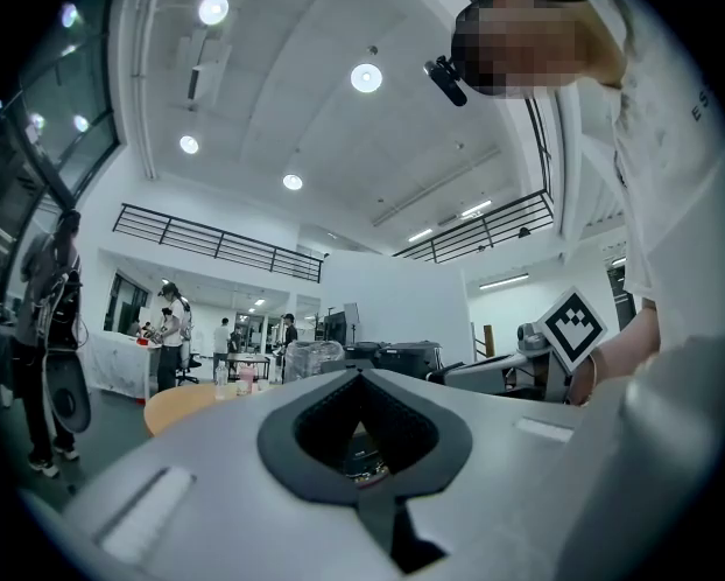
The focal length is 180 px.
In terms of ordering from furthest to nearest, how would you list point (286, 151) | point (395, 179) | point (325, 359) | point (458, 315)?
point (395, 179) > point (286, 151) > point (458, 315) > point (325, 359)

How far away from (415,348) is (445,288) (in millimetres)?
1130

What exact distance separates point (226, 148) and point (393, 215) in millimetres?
6235

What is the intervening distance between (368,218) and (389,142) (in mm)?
3371

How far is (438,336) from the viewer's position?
2254 millimetres

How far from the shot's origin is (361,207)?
649.4cm

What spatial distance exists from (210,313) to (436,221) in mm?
9982

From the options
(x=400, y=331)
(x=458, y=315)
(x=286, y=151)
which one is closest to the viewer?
(x=458, y=315)

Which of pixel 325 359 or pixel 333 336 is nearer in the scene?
pixel 325 359

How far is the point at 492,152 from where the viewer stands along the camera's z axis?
148.13 inches

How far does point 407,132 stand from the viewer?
3.659 m

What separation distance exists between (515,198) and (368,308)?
24.820 feet

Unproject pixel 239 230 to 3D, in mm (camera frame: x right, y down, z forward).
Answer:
(-3435, -1665, 4171)

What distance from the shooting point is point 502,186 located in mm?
4902

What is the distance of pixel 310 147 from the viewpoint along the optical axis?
399.6 centimetres

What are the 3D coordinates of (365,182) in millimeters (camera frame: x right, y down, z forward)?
(103, -3642, 5362)

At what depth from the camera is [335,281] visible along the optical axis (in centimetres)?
454.9

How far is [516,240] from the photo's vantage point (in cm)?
339.4

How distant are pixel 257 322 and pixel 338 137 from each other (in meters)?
7.017

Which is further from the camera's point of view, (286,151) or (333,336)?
(286,151)

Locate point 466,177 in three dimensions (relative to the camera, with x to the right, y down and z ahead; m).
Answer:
(3.598, -3.851, 4.897)

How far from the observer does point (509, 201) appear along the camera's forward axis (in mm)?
5465

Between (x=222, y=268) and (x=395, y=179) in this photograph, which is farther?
(x=395, y=179)
